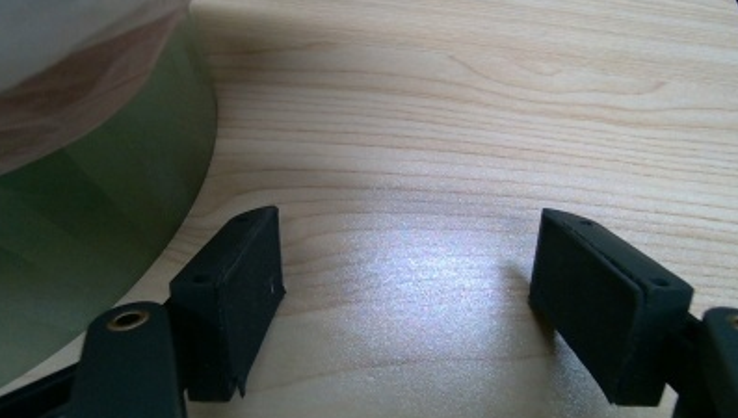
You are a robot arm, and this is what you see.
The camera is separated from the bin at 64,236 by 84 mm.
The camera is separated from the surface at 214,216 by 119 mm.
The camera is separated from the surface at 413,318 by 104 mm.
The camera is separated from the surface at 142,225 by 102 mm.
